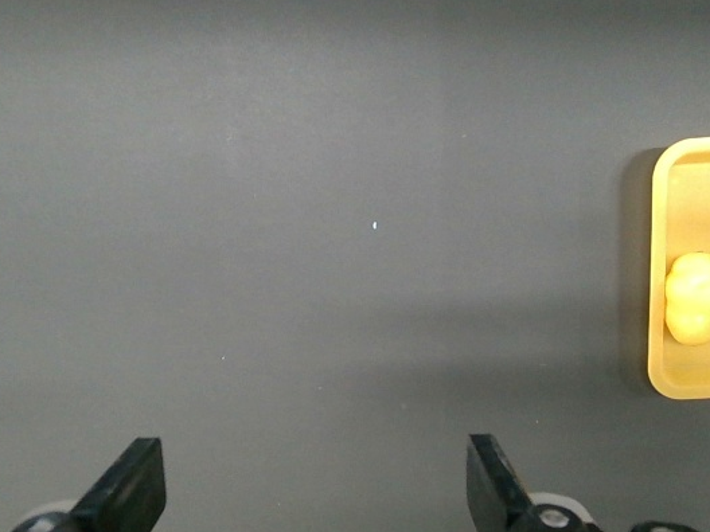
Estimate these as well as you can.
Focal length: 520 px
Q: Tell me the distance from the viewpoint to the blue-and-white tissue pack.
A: not in the image
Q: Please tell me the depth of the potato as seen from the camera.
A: about 49.4 centimetres
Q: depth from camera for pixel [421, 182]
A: about 53.4 centimetres
